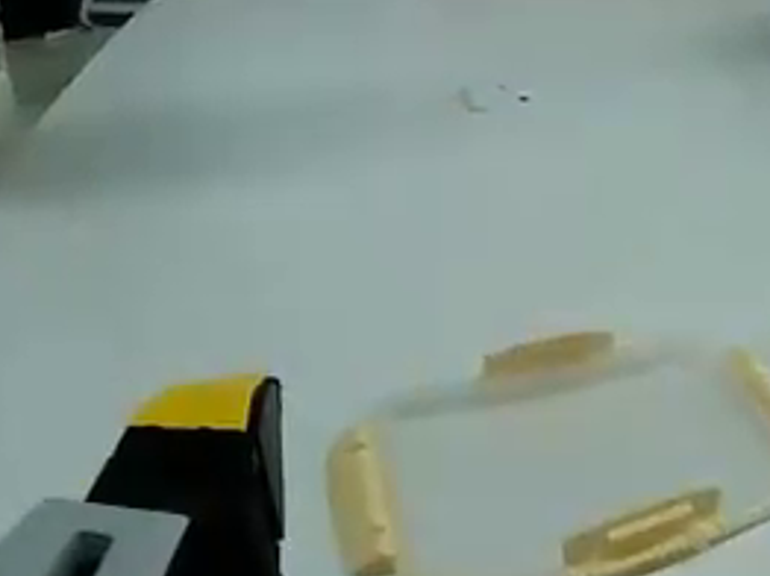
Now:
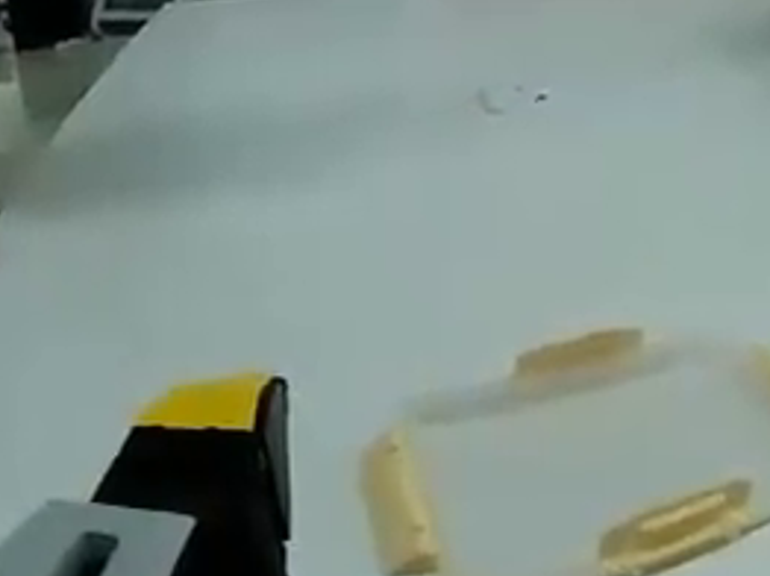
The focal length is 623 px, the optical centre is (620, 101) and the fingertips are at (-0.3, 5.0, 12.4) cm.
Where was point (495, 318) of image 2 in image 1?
[468, 317]
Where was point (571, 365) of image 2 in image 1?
[541, 367]
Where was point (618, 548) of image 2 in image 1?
[585, 555]
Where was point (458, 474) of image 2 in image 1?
[425, 473]
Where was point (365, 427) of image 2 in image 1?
[334, 424]
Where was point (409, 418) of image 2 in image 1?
[380, 414]
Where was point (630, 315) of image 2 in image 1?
[602, 319]
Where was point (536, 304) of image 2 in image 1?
[510, 304]
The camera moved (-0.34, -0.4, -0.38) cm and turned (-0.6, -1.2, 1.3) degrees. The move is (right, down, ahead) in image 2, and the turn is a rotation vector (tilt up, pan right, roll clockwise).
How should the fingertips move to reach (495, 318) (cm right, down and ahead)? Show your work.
Same point in image 1: (468, 317)
Lens distortion: too large to triangulate
Estimated depth ≈ 30.8 cm
Right of the camera ≈ -6.6 cm
Down from the camera ≈ 11.4 cm
From the fingertips = (right, down, depth) - fingertips = (-6.6, 11.4, 30.8) - (-0.3, 5.0, 12.4) = (-6.3, 6.4, 18.4) cm
Would the fingertips close on that exact spot? no
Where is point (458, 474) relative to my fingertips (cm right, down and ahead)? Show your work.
Same point in image 1: (425, 473)
Lens distortion: too large to triangulate
Estimated depth ≈ 21.4 cm
Right of the camera ≈ -6.6 cm
Down from the camera ≈ 15.2 cm
From the fingertips = (right, down, depth) - fingertips = (-6.6, 15.2, 21.4) - (-0.3, 5.0, 12.4) = (-6.3, 10.2, 9.0) cm
Would the fingertips close on that exact spot? no
